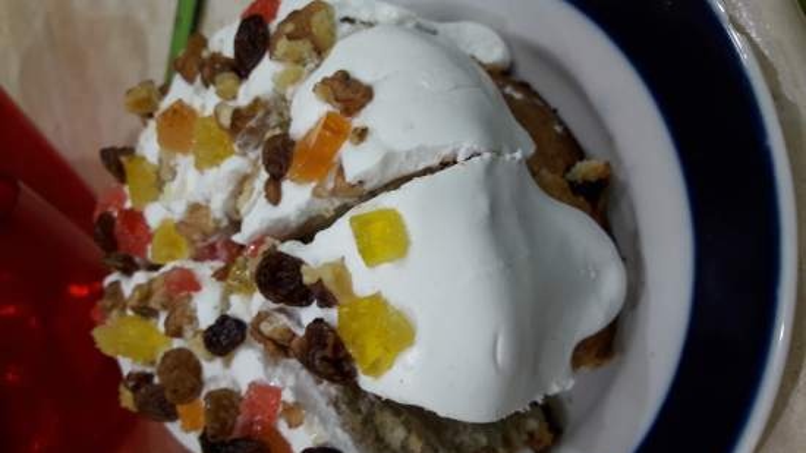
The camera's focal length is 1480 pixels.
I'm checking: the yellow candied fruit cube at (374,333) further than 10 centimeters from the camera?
yes

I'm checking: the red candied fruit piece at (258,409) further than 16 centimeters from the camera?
yes

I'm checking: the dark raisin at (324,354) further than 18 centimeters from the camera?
yes

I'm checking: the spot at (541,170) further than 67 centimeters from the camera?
no

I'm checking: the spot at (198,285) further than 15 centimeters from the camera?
yes

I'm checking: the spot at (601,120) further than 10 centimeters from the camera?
yes

